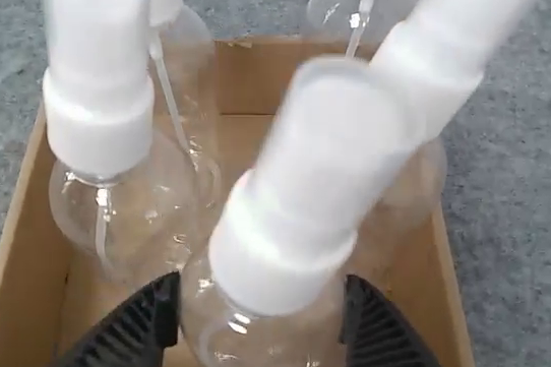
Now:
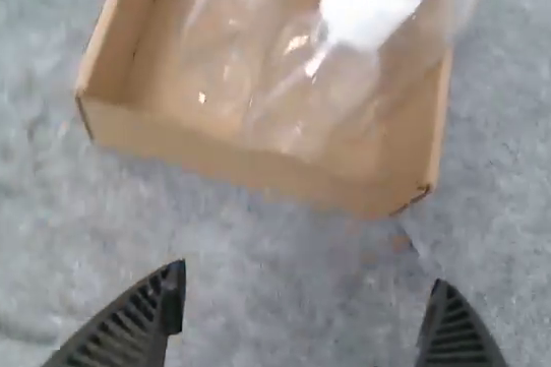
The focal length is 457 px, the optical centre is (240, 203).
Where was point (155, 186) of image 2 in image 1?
out of view
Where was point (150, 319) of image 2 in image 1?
on the gripper
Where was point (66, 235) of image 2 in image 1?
out of view
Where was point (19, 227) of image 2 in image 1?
out of view
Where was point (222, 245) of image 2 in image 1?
out of view
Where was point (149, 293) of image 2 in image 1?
on the gripper
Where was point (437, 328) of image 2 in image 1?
on the gripper
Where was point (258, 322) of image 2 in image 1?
out of view
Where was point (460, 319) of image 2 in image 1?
on the gripper
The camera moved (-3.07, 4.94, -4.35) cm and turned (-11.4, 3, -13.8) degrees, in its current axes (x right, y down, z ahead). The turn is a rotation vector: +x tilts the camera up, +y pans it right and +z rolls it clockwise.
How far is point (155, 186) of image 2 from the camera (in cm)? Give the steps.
In image 1: out of view, so can't triangulate
Estimated depth ≈ 23.3 cm
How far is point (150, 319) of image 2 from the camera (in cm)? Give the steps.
In image 1: it moves with the camera, so can't triangulate
Estimated depth ≈ 10.4 cm
